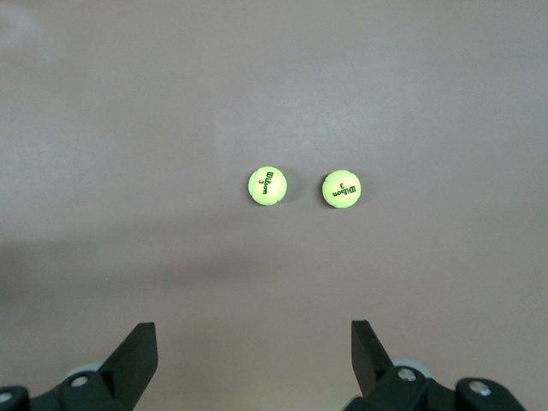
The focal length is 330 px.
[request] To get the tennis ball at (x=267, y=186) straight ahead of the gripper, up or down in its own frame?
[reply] up
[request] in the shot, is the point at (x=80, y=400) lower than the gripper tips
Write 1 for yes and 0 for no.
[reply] 1
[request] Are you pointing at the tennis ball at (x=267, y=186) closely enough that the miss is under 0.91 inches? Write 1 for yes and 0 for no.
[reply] 0
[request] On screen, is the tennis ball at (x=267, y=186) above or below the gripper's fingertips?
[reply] above
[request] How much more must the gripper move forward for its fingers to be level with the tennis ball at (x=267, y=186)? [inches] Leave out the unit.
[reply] 16.2
